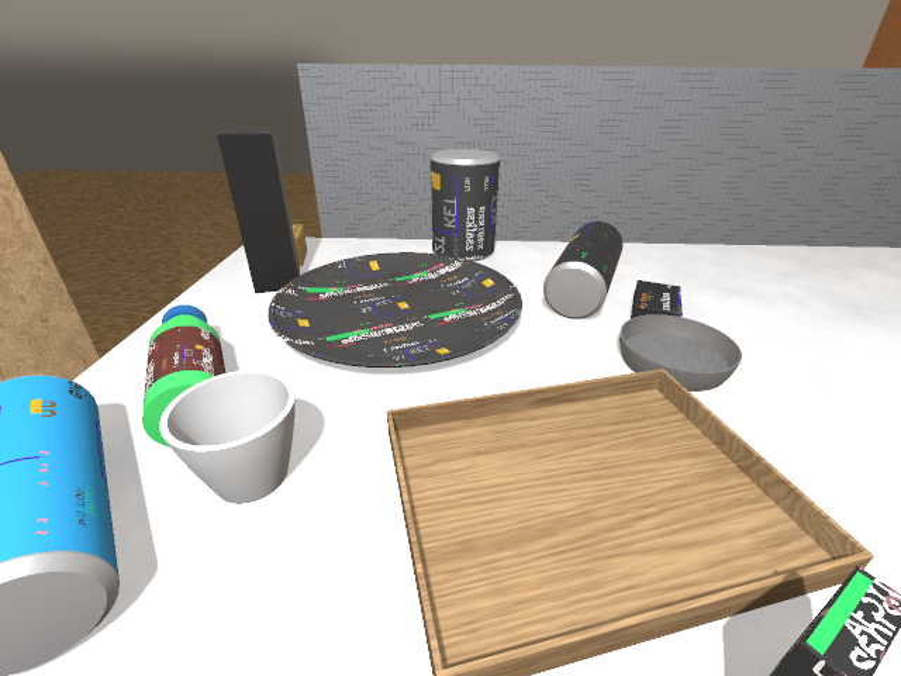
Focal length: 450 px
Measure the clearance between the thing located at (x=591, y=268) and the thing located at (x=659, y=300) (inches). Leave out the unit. 0.9
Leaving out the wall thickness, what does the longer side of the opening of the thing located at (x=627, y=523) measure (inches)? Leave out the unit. 7.1
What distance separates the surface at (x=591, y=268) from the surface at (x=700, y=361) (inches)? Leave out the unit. 4.2
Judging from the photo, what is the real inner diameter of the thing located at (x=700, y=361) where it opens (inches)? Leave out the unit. 3.1
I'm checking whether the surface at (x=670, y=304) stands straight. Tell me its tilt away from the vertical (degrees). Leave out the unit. 89
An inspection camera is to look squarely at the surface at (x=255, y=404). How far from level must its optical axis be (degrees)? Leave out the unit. 13
